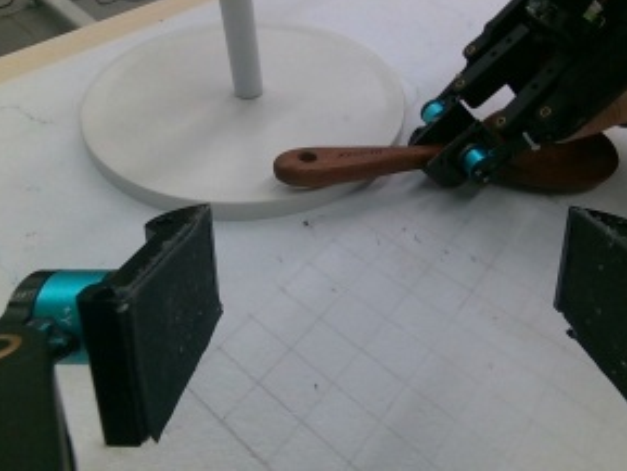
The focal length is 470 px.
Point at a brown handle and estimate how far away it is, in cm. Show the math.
Pixel: (313, 168)
Edge pixels: (274, 169), (421, 165)
Apparent size = √((421 − 274)² + (169 − 165)²) = 147 px
True size ≈ 8.3 cm
Depth = focal length × true size ÷ apparent size = 470 × 8.3 ÷ 147 = 26.5 cm
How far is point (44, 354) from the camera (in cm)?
6.0
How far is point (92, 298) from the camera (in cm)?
6.6
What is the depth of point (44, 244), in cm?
23.2
